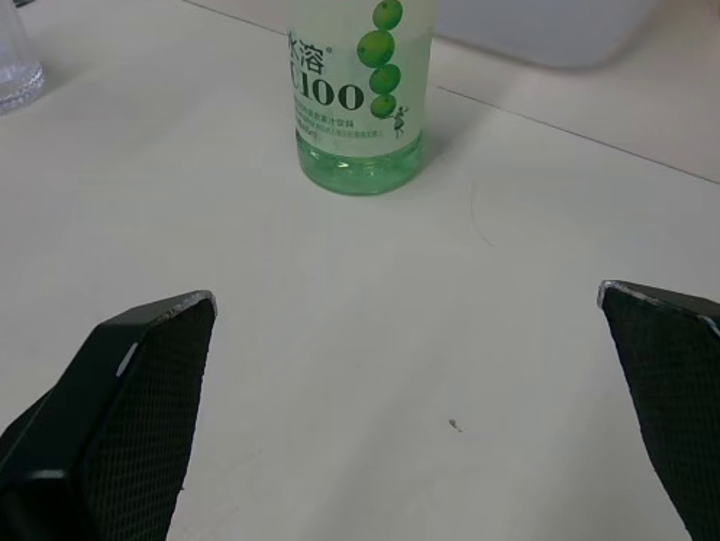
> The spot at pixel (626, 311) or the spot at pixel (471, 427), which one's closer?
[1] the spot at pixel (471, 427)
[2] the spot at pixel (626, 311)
2
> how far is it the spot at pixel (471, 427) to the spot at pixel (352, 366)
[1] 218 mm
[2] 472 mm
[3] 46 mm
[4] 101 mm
3
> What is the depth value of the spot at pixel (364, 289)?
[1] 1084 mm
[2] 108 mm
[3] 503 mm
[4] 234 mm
4
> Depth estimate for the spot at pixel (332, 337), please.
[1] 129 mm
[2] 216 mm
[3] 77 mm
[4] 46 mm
2
